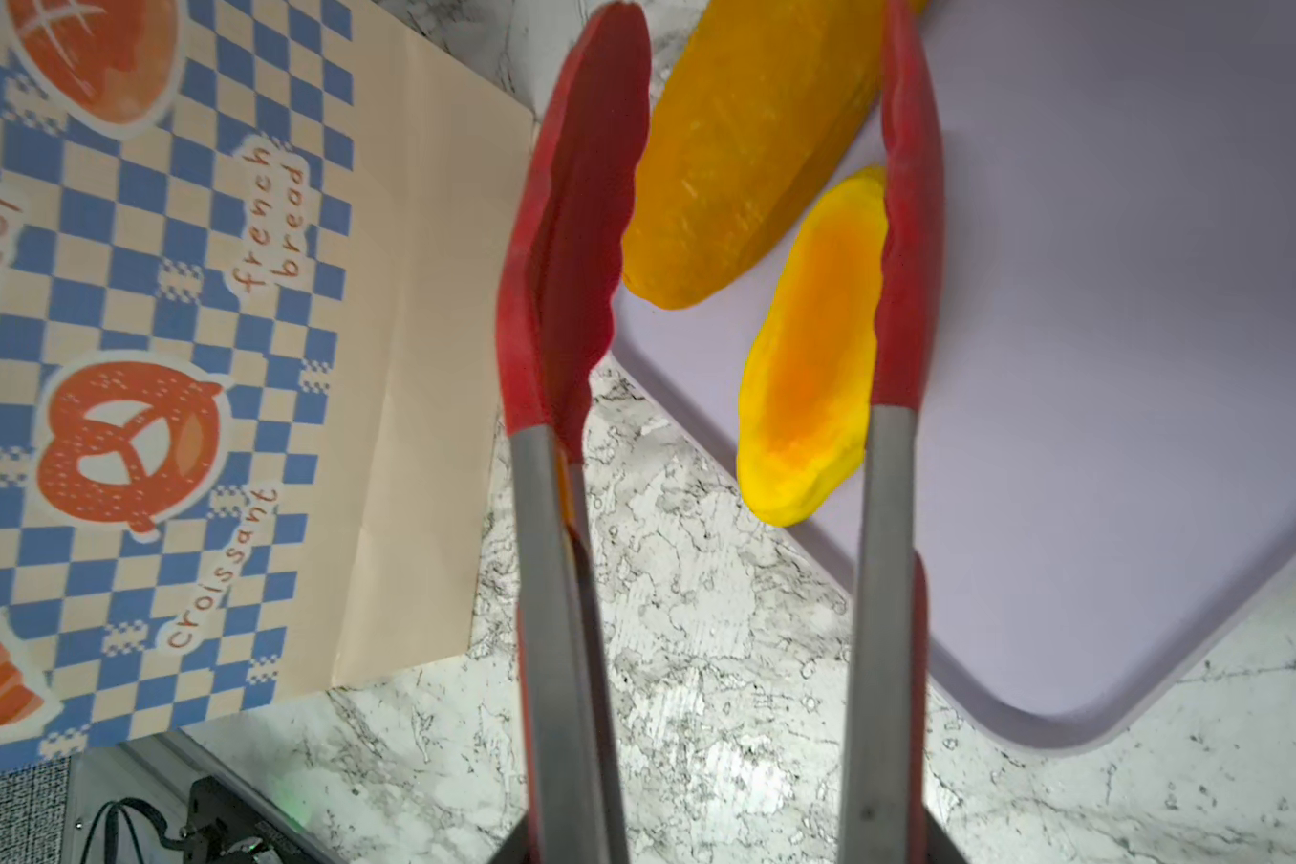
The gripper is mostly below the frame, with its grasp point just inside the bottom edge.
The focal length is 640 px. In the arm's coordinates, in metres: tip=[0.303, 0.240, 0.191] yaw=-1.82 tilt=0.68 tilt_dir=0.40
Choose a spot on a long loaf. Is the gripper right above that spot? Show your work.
Long loaf: at (764, 119)
Spot straight below the gripper: (723, 839)
Error right in the image ≈ -0.041 m (measured in the arm's xy plane; from this camera angle, the point appears right of the landing spot)
Error up in the image ≈ 0.176 m
Image right, in the arm's axes = (cos(yaw), sin(yaw)) = (cos(-1.82), sin(-1.82)) = (-0.247, -0.969)
Image up, in the arm's axes = (-sin(yaw), cos(yaw)) = (0.969, -0.247)
Move = error right × image right + error up × image up = -0.041 × (-0.247, -0.969) + 0.176 × (0.969, -0.247) = (0.181, -0.004) m
Target = tip + move = (0.303, 0.240) + (0.181, -0.004) = (0.484, 0.236) m
Distance to move = √(0.181² + (-0.004)²) = 0.181 m
Lined up (within 0.02 m)? 0.181 ≥ 0.02, so no
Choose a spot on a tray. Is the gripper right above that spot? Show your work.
Tray: at (1229, 319)
Spot straight below the gripper: (723, 839)
Error right in the image ≈ 0.101 m
Error up in the image ≈ 0.102 m
Image right, in the arm's axes = (cos(yaw), sin(yaw)) = (cos(-1.82), sin(-1.82)) = (-0.247, -0.969)
Image up, in the arm's axes = (-sin(yaw), cos(yaw)) = (0.969, -0.247)
Move = error right × image right + error up × image up = 0.101 × (-0.247, -0.969) + 0.102 × (0.969, -0.247) = (0.074, -0.123) m
Target = tip + move = (0.303, 0.240) + (0.074, -0.123) = (0.377, 0.117) m
Distance to move = √(0.074² + (-0.123)²) = 0.144 m
Lined up (within 0.02 m)? 0.144 ≥ 0.02, so no
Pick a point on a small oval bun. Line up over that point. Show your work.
Small oval bun: at (819, 359)
Spot straight below the gripper: (723, 839)
Error right in the image ≈ -0.024 m (measured in the arm's xy plane; from this camera angle, the point appears right of the landing spot)
Error up in the image ≈ 0.095 m
Image right, in the arm's axes = (cos(yaw), sin(yaw)) = (cos(-1.82), sin(-1.82)) = (-0.247, -0.969)
Image up, in the arm's axes = (-sin(yaw), cos(yaw)) = (0.969, -0.247)
Move = error right × image right + error up × image up = -0.024 × (-0.247, -0.969) + 0.095 × (0.969, -0.247) = (0.098, 0.000) m
Target = tip + move = (0.303, 0.240) + (0.098, 0.000) = (0.401, 0.240) m
Distance to move = √(0.098² + 0.000²) = 0.098 m
Lined up before moving (within 0.02 m)? 0.098 ≥ 0.02, so no
